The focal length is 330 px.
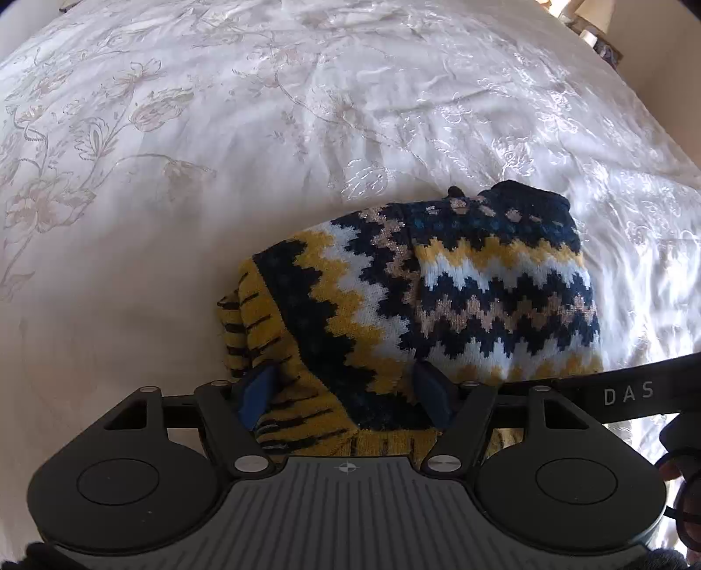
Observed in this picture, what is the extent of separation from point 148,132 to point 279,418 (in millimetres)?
232

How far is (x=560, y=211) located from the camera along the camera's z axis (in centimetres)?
19.3

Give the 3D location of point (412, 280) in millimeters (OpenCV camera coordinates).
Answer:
(31, -8, 156)

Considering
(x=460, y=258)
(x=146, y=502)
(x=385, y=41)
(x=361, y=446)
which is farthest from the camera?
(x=385, y=41)

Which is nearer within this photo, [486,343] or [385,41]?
[486,343]

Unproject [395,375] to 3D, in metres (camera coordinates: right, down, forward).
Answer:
(0.022, 0.036, 0.148)

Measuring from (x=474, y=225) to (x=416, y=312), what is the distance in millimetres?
68

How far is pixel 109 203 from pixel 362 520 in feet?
0.759

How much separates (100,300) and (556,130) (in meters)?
0.503

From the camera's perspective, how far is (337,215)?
200 millimetres

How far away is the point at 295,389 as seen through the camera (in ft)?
0.482

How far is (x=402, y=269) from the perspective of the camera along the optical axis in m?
0.158

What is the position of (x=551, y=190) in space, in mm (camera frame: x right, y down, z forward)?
(197, -103, 262)

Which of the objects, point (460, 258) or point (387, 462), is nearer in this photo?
point (387, 462)

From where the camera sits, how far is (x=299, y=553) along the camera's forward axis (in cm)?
3.8

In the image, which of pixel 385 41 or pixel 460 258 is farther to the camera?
pixel 385 41

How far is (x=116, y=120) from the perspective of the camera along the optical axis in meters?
0.197

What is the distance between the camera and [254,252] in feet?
0.600

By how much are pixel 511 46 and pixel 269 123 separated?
0.596 meters

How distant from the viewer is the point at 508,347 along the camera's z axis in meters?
0.163

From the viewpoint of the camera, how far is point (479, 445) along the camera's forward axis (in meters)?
0.067

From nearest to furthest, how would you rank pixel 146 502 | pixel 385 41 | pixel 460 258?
pixel 146 502, pixel 460 258, pixel 385 41

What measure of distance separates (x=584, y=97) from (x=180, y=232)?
73.3cm
